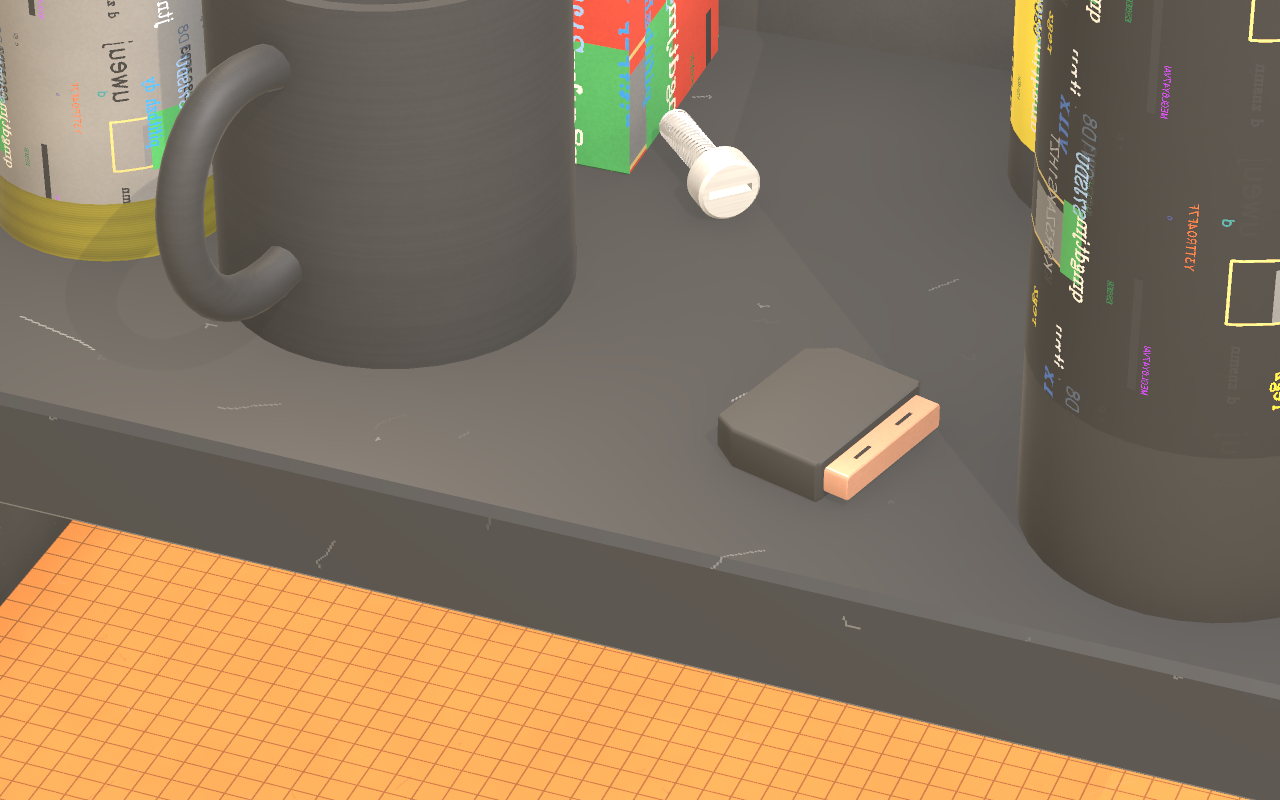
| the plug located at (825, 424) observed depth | 94.2 cm |
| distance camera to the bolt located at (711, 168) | 101.7 cm |
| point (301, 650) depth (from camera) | 208.6 cm |
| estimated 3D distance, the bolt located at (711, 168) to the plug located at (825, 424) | 9.7 cm |
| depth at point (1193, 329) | 86.4 cm |
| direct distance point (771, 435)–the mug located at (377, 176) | 9.9 cm |
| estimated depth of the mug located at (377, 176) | 94.9 cm |
